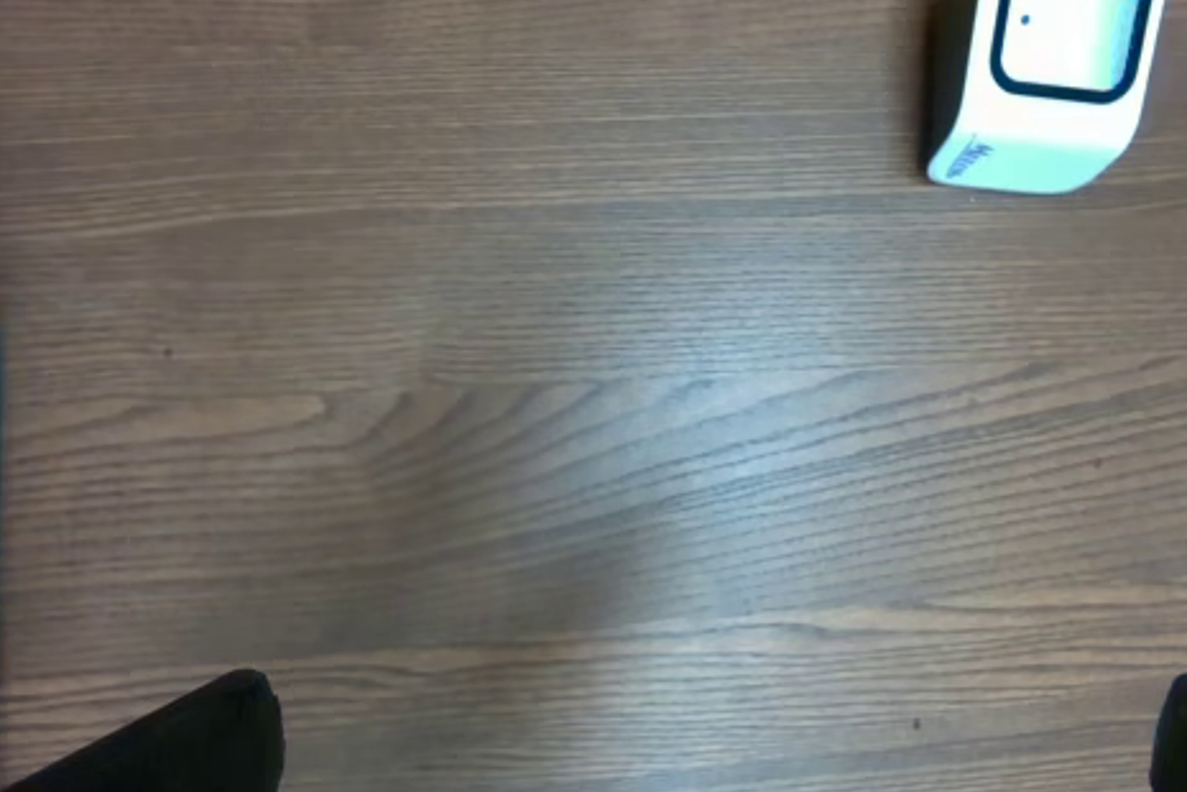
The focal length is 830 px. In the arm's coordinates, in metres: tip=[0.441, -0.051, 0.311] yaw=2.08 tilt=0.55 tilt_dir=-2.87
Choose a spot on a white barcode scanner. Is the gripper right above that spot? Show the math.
White barcode scanner: at (1045, 37)
Going straight down, the gripper lands at: (608, 546)
Gap right in the picture ≈ 0.190 m
Gap up in the picture ≈ 0.236 m
Picture right, in the arm's axes = (cos(yaw), sin(yaw)) = (cos(2.08), sin(2.08)) = (-0.487, 0.873)
Picture up, in the arm's axes = (-sin(yaw), cos(yaw)) = (-0.873, -0.487)
Move = gap right × picture right + gap up × picture up = 0.190 × (-0.487, 0.873) + 0.236 × (-0.873, -0.487) = (-0.299, 0.051) m
Goal = tip + move = (0.441, -0.051) + (-0.299, 0.051) = (0.142, 0.000) m
Length of the move = √((-0.299)² + 0.051²) = 0.303 m
Lined up (within 0.02 m)? 0.303 ≥ 0.02, so no
